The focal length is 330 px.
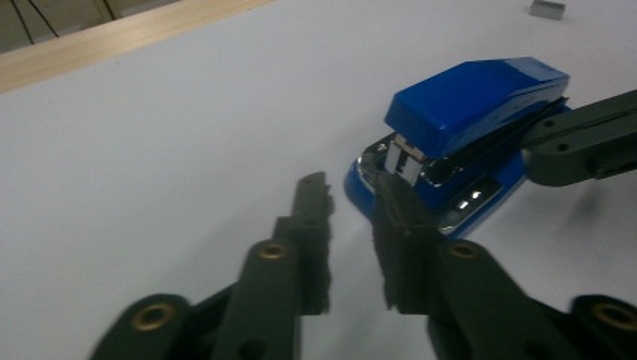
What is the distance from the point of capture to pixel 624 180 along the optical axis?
162 millimetres

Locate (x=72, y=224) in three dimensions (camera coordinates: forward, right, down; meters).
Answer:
(0.142, -0.108, 0.020)

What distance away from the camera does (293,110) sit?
19.1 centimetres

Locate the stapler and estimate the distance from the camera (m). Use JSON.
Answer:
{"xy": [473, 96], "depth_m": 0.111}

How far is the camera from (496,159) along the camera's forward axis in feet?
0.485

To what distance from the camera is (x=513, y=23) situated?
0.851 ft

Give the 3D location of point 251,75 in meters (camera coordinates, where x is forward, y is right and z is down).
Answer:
(0.211, -0.043, -0.067)

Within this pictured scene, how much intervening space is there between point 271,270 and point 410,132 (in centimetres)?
6.6

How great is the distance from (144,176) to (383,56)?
0.170m

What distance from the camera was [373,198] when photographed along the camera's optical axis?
14.2 centimetres

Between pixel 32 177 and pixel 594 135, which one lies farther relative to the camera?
pixel 32 177

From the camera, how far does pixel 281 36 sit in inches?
9.47

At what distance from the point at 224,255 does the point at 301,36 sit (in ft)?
0.578

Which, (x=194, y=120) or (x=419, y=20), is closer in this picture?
(x=194, y=120)

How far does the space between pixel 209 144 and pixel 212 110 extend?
28 mm

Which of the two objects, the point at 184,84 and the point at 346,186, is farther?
the point at 184,84

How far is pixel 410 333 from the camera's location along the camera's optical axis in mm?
117

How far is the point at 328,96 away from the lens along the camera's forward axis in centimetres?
19.9
